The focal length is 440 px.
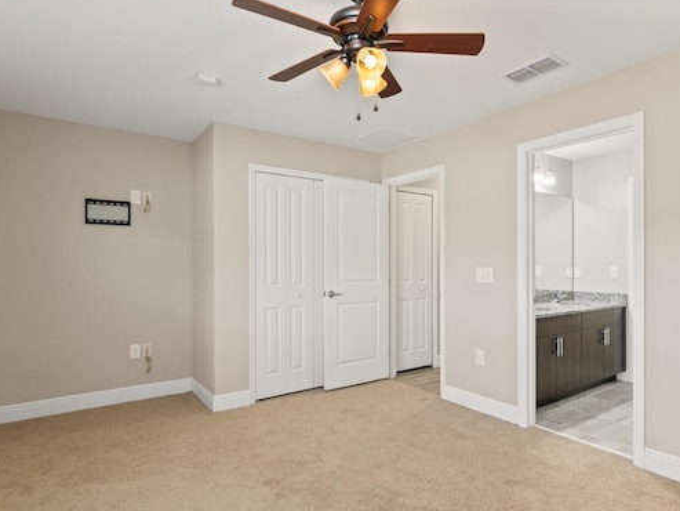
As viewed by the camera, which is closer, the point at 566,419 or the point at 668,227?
the point at 668,227

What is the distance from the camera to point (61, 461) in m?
2.90

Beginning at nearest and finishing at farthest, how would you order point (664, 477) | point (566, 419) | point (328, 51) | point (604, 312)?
point (328, 51), point (664, 477), point (566, 419), point (604, 312)

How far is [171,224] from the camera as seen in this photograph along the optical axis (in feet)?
14.6

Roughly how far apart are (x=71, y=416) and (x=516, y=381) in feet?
12.1

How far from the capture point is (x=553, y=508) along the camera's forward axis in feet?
6.98

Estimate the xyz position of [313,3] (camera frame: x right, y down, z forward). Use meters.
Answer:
(-0.12, -1.20, 2.12)

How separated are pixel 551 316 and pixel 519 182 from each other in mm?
1212

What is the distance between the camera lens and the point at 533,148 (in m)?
3.24

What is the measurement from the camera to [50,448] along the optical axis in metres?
3.13

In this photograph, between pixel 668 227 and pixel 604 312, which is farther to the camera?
pixel 604 312

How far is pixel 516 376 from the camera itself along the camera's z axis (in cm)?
333

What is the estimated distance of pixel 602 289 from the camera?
470 cm

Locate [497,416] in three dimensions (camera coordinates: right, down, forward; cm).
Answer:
(129, 131, 345)

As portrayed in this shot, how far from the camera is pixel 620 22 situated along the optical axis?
2.17 meters

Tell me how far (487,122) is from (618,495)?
279cm

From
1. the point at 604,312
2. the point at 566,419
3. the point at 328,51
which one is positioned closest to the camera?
the point at 328,51

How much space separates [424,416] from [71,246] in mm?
3365

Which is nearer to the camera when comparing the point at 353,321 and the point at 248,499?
the point at 248,499

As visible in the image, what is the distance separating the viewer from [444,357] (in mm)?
3986

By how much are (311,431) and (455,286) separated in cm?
176

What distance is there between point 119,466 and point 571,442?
2993 mm

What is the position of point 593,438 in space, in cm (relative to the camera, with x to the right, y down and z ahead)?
(184, 132, 302)
